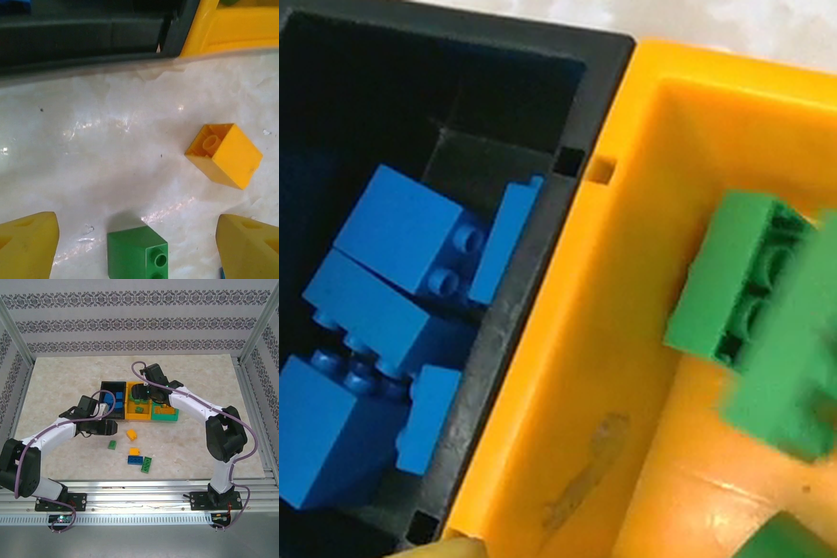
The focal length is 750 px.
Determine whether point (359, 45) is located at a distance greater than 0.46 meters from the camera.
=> nope
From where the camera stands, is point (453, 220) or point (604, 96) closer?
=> point (604, 96)
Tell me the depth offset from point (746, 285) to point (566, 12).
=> 0.091 meters
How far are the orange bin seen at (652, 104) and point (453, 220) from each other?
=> 0.093 meters
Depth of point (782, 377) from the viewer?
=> 0.185 meters
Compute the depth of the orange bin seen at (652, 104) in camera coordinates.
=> 0.174 meters
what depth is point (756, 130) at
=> 0.176 meters
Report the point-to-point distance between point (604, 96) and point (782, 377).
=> 0.082 meters
